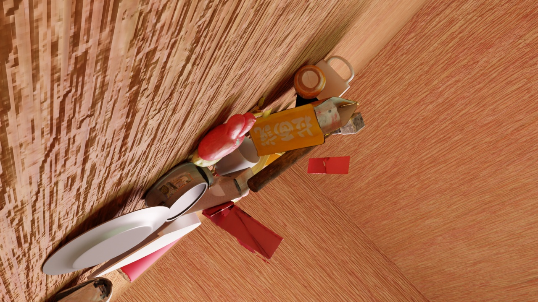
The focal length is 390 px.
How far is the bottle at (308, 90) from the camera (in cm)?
80.1
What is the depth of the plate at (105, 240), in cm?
54.3
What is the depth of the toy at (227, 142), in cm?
60.2
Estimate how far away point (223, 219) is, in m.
0.730
